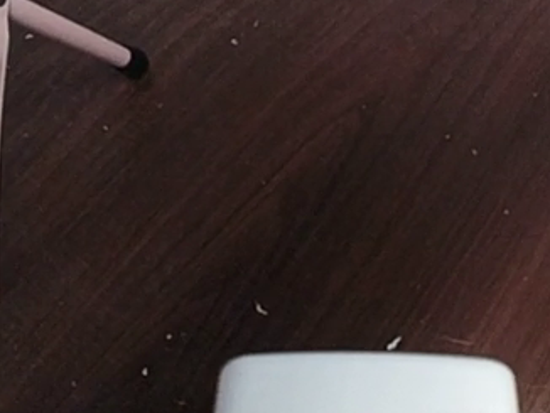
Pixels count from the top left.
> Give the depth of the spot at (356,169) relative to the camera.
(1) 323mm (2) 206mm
(1)
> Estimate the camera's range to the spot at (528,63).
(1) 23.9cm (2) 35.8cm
(2)
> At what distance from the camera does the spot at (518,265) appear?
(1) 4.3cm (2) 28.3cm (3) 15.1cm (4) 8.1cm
(2)
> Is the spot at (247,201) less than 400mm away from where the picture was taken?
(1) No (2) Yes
(2)
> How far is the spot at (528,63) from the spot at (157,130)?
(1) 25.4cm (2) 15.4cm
(1)
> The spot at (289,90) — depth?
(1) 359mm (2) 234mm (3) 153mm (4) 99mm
(1)
